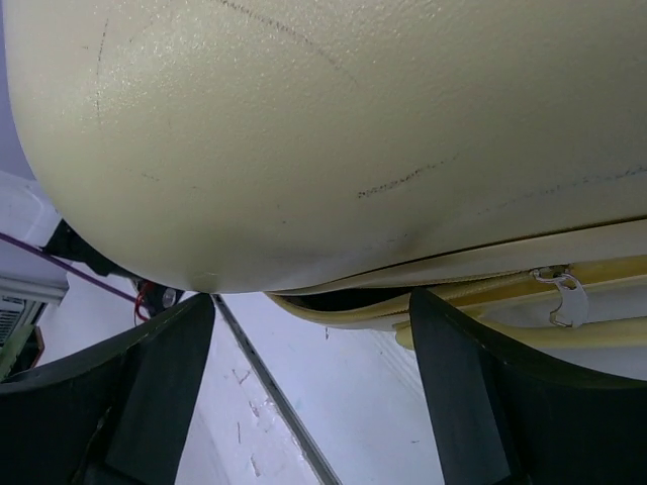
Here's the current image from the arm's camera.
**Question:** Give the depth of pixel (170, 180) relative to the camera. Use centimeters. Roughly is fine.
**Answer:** I'd say 9 centimeters.

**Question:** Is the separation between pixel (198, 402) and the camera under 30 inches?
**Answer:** yes

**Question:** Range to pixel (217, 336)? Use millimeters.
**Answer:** The camera is 432 millimeters from pixel (217, 336).

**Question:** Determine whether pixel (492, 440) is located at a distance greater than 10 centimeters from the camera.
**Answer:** no

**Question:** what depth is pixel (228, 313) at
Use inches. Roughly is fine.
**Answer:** It's 17 inches away.

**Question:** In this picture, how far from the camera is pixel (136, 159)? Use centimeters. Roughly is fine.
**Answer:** Maybe 9 centimeters.

